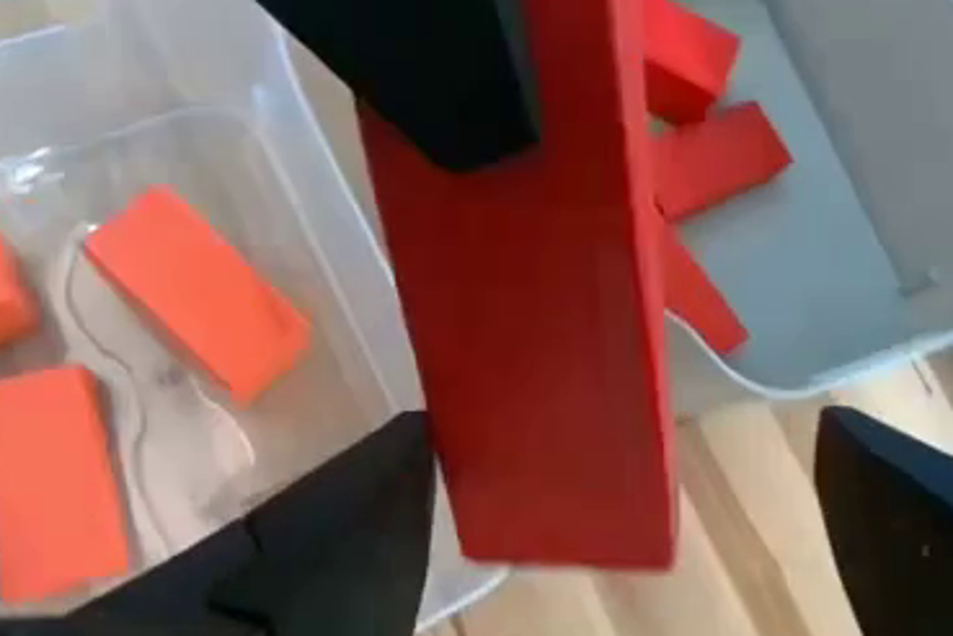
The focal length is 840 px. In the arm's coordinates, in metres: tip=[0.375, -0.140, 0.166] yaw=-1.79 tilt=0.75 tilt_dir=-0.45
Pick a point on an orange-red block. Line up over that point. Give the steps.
Orange-red block: pixel (60, 551)
Spot straight below the gripper: (635, 442)
Error right in the picture ≈ -0.114 m
Error up in the picture ≈ -0.005 m
Picture right, in the arm's axes = (cos(yaw), sin(yaw)) = (cos(-1.79), sin(-1.79)) = (-0.217, -0.976)
Picture up, in the arm's axes = (-sin(yaw), cos(yaw)) = (0.976, -0.217)
Move = error right * picture right + error up * picture up = -0.114 * (-0.217, -0.976) + (-0.005) * (0.976, -0.217) = (0.020, 0.112) m
New position = tip + move = (0.375, -0.140) + (0.020, 0.112) = (0.395, -0.028) m
Distance to move = sqrt(0.020^2 + 0.112^2) = 0.114 m
Lined up already (within 0.02 m)? 0.114 >= 0.02, so no
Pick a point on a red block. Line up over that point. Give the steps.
Red block: pixel (721, 156)
Spot straight below the gripper: (635, 442)
Error right in the picture ≈ 0.089 m
Error up in the picture ≈ 0.146 m
Picture right, in the arm's axes = (cos(yaw), sin(yaw)) = (cos(-1.79), sin(-1.79)) = (-0.217, -0.976)
Picture up, in the arm's axes = (-sin(yaw), cos(yaw)) = (0.976, -0.217)
Move = error right * picture right + error up * picture up = 0.089 * (-0.217, -0.976) + 0.146 * (0.976, -0.217) = (0.123, -0.119) m
New position = tip + move = (0.375, -0.140) + (0.123, -0.119) = (0.498, -0.259) m
Distance to move = sqrt(0.123^2 + (-0.119)^2) = 0.171 m
Lined up already (within 0.02 m)? 0.171 >= 0.02, so no
